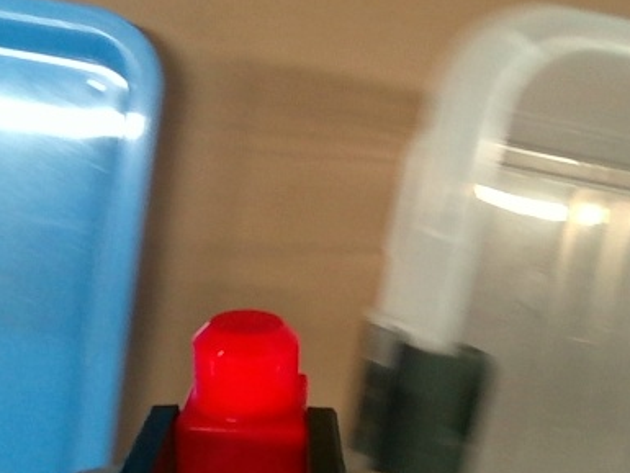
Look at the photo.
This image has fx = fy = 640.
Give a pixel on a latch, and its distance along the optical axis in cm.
column 414, row 395, 19.1 centimeters
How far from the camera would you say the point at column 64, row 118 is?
It's roughly 33.6 centimeters from the lens.
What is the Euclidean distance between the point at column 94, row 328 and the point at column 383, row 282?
Straight line: 15.9 centimeters.
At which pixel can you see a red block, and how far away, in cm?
column 243, row 460, 14.5 centimeters
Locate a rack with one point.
The camera can't see the rack from here.
